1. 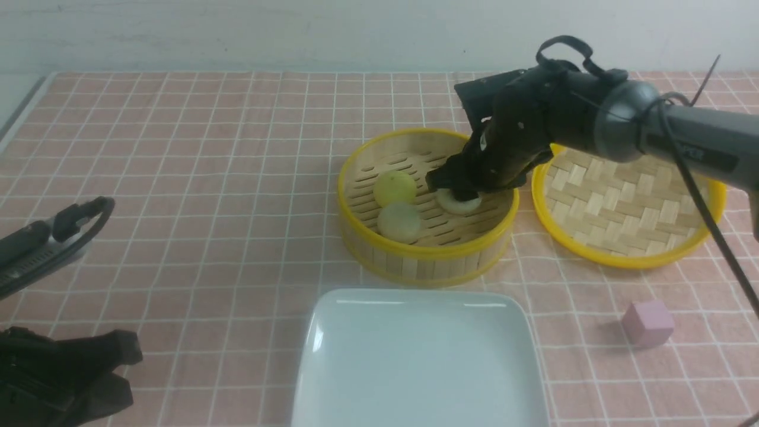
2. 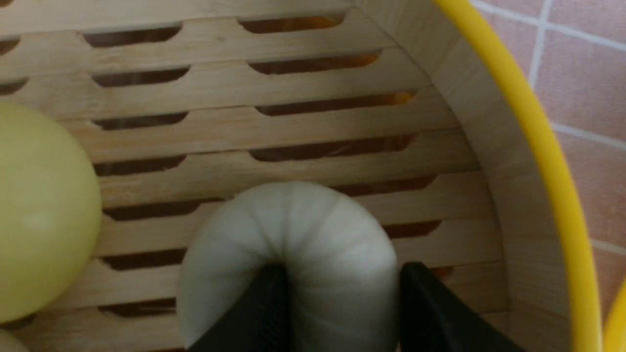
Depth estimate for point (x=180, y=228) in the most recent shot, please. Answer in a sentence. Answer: The picture puts point (x=180, y=228) in the most recent shot at a depth of 0.142 meters.
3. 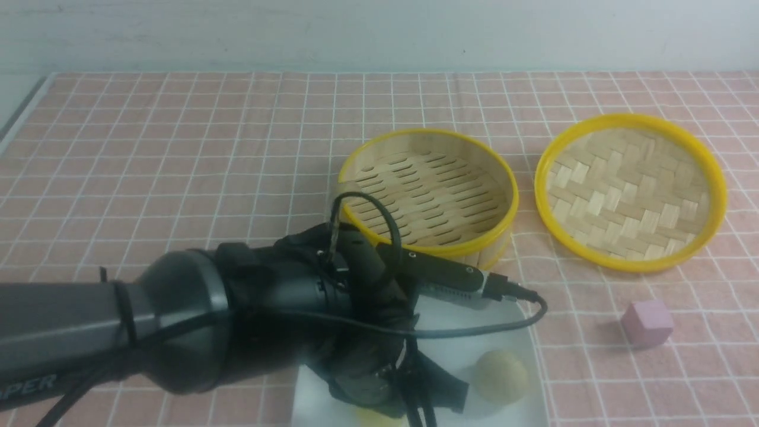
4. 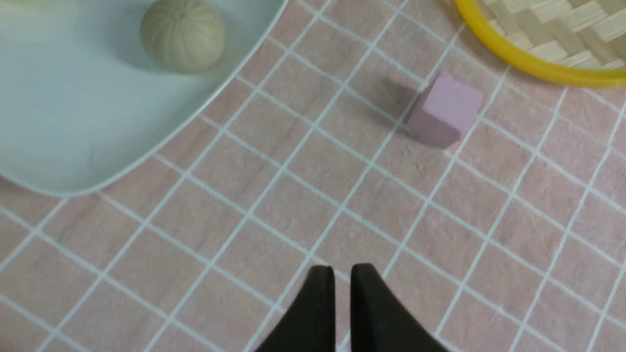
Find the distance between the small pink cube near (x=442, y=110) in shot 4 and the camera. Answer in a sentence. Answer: The small pink cube near (x=442, y=110) in shot 4 has a depth from the camera of 0.298 meters.
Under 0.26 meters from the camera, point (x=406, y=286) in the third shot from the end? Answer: Yep
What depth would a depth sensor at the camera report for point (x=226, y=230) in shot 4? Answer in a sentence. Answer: From the look of it, point (x=226, y=230) in shot 4 is 0.292 meters from the camera.
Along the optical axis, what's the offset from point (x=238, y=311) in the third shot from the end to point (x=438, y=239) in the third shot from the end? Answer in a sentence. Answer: With point (x=238, y=311) in the third shot from the end set to zero depth, point (x=438, y=239) in the third shot from the end sits at 0.051 meters.
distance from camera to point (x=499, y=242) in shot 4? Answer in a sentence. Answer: The distance between the lens and point (x=499, y=242) in shot 4 is 0.315 meters.
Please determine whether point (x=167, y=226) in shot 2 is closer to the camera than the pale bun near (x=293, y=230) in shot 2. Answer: Nope
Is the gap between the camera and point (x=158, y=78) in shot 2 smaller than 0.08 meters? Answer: Nope
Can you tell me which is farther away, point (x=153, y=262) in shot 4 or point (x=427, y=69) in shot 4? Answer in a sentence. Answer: Between point (x=153, y=262) in shot 4 and point (x=427, y=69) in shot 4, the one lying at greater depth is point (x=427, y=69) in shot 4.
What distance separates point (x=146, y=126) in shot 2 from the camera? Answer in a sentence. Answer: Looking through the camera, point (x=146, y=126) in shot 2 is about 0.149 meters away.
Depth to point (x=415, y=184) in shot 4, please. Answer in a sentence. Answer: The camera's distance to point (x=415, y=184) in shot 4 comes out to 0.319 meters.
